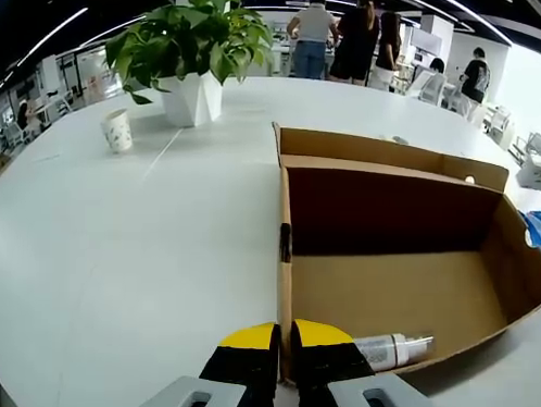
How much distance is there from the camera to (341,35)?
1955 mm

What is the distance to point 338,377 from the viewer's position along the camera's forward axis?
0.186ft

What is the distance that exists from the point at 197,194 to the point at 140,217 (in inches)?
3.49

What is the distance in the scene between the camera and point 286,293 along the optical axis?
11.1cm

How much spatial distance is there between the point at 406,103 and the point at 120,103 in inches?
47.75

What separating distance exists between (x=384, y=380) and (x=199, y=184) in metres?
0.326

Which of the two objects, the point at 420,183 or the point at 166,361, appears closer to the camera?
the point at 166,361

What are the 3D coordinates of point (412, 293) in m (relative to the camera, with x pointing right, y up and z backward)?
(0.144, -0.090, -0.188)

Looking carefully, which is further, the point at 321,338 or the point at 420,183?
the point at 420,183

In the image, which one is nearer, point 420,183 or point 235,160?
point 420,183

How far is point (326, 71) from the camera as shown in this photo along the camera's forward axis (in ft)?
7.970

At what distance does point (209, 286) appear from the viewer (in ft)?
0.685

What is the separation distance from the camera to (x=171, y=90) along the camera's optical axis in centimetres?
40.0

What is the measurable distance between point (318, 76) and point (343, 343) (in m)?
2.957

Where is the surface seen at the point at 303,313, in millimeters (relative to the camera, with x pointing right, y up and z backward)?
(27, -94, -178)

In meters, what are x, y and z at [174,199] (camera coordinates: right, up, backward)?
(-0.137, 0.007, -0.306)

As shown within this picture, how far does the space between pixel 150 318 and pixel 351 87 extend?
1.024 metres

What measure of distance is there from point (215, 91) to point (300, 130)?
275 mm

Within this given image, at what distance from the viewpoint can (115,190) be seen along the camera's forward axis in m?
0.330

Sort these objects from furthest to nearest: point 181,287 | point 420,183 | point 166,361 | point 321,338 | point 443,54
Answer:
point 443,54
point 181,287
point 420,183
point 166,361
point 321,338

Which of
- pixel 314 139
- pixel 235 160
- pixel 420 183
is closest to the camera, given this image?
pixel 420 183

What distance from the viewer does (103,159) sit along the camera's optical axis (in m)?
0.423

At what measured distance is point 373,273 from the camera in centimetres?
20.7
